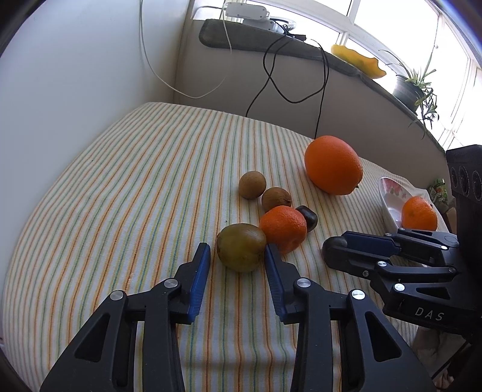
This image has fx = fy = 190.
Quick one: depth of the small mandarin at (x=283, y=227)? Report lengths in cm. 12.2 cm from the camera.
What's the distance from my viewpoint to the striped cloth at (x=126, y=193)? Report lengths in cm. 14.0 cm, roughly.
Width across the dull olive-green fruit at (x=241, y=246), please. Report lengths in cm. Best guess: 3.0 cm.
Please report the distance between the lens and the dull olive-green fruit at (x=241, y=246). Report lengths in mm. Roughly 105 mm from the viewpoint.
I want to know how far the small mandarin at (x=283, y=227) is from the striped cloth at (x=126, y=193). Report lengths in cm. 13.1 cm
